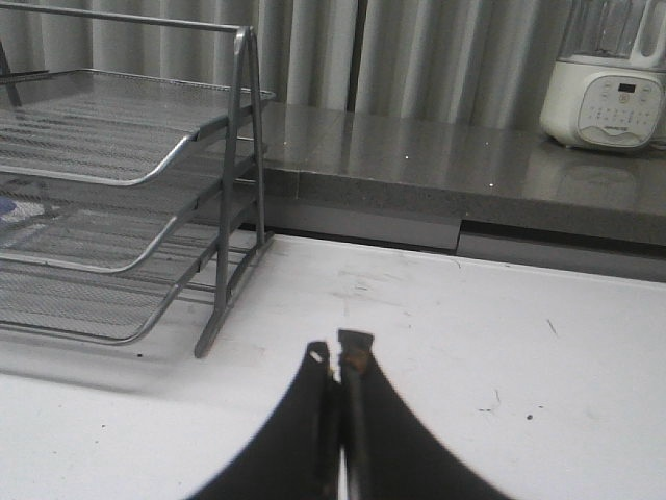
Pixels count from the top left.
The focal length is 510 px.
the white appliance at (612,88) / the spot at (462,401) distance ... 734 millimeters
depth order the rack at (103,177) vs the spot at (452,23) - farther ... The spot at (452,23)
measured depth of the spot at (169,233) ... 380 millimeters
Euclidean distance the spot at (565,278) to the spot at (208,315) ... 453 millimeters
